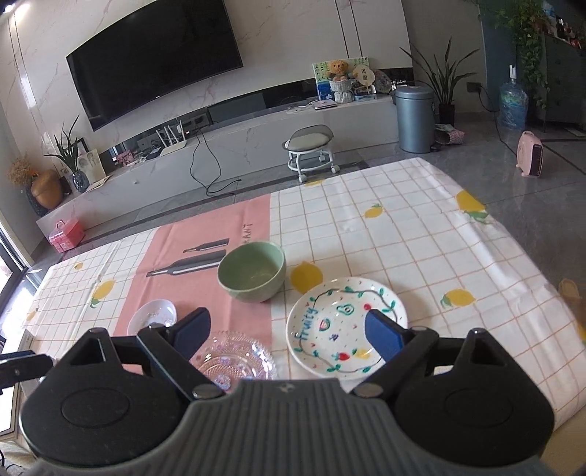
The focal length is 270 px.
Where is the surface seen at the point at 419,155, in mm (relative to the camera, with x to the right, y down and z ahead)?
(792, -554, 1461)

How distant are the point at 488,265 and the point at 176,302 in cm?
48.6

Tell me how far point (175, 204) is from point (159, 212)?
0.124m

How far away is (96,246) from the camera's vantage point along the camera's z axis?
157.5 cm

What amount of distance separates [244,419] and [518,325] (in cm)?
35.9

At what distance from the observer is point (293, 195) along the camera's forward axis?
23.12 inches

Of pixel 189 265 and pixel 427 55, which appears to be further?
pixel 427 55

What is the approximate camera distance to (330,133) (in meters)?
1.343

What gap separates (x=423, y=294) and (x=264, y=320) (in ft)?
0.696

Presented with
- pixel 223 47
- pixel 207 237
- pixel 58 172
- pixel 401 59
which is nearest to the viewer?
pixel 207 237

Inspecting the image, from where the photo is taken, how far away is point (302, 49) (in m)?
1.445

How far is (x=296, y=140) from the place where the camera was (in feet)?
4.401

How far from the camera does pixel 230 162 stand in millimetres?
1668

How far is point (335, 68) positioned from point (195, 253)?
159.6 cm

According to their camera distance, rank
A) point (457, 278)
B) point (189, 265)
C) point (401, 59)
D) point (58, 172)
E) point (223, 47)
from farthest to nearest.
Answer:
point (58, 172), point (401, 59), point (223, 47), point (189, 265), point (457, 278)

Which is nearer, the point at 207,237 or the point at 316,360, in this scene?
the point at 316,360

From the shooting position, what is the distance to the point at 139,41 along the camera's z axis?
1.193 meters

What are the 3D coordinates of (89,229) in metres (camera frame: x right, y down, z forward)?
(-1.629, -0.146, 1.819)

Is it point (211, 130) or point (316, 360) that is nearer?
point (316, 360)

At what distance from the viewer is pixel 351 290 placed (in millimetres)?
352

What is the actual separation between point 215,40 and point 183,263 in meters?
1.541

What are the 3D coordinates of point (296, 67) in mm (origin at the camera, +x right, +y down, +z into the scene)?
(53, -1174, 1529)

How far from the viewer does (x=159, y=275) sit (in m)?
0.482
